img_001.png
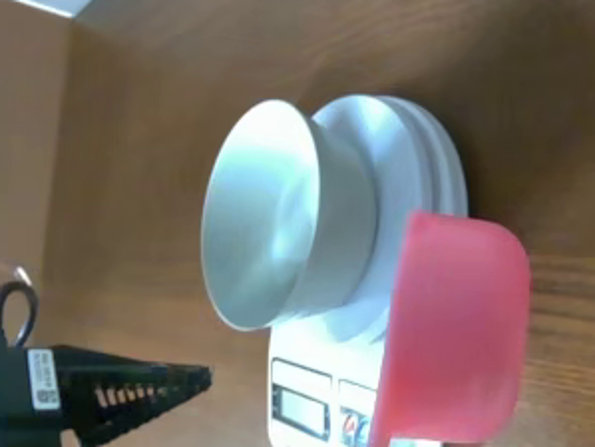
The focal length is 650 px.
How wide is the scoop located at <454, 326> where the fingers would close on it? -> approx. 0.024 meters
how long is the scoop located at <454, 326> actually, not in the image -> approx. 0.039 meters
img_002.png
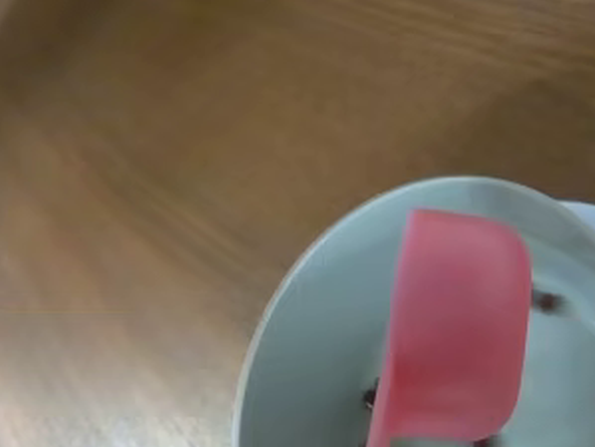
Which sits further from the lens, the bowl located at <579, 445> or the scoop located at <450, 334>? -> the bowl
